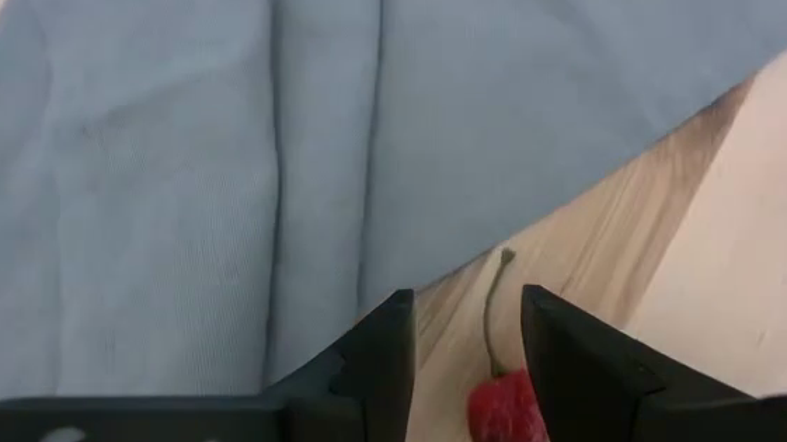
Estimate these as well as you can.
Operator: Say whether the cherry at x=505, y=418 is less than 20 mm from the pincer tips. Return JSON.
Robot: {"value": false}
